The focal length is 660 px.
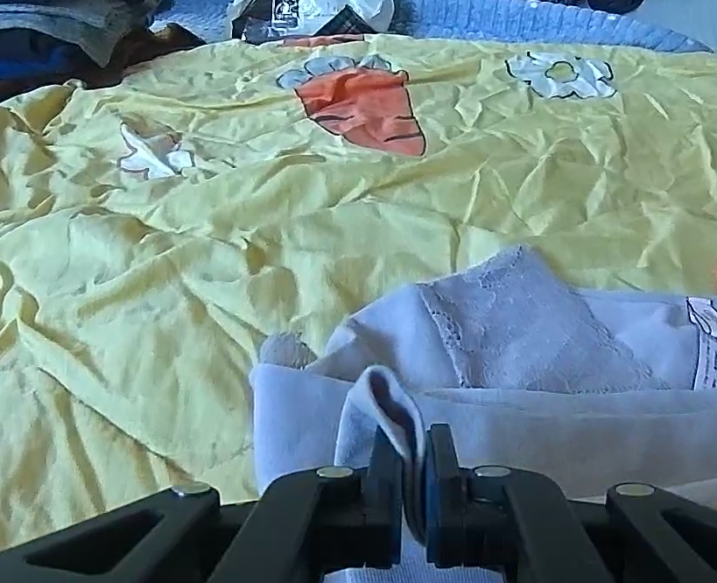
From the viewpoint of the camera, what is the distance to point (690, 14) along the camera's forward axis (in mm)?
1299

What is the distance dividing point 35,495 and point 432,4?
2.154 feet

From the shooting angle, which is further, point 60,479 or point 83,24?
point 83,24

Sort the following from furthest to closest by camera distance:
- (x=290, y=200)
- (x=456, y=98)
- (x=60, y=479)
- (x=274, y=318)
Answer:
(x=456, y=98)
(x=290, y=200)
(x=274, y=318)
(x=60, y=479)

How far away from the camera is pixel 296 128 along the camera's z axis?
0.430 m

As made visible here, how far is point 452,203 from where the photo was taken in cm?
35.2

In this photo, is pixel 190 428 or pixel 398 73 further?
pixel 398 73

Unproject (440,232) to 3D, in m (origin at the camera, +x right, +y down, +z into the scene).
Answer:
(0.041, -0.030, 0.328)

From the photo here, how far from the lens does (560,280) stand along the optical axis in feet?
0.944

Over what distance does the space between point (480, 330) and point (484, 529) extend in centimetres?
17.8

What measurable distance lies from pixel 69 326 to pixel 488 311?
18.7 cm

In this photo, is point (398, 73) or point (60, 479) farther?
point (398, 73)

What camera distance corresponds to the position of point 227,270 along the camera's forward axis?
12.13 inches

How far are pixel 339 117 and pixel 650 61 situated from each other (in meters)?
0.316

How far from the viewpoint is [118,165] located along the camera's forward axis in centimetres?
40.0

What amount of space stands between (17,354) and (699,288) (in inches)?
12.71

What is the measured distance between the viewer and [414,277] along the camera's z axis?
303 mm

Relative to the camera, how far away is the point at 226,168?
0.383m

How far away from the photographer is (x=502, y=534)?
0.298ft

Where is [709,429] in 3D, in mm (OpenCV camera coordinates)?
(132, 53, 220)

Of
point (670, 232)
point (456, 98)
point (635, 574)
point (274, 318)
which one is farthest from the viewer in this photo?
point (456, 98)

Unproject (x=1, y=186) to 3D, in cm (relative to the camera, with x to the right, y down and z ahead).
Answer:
(-23.4, -6.7, 37.9)

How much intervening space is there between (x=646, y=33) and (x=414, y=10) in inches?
10.45
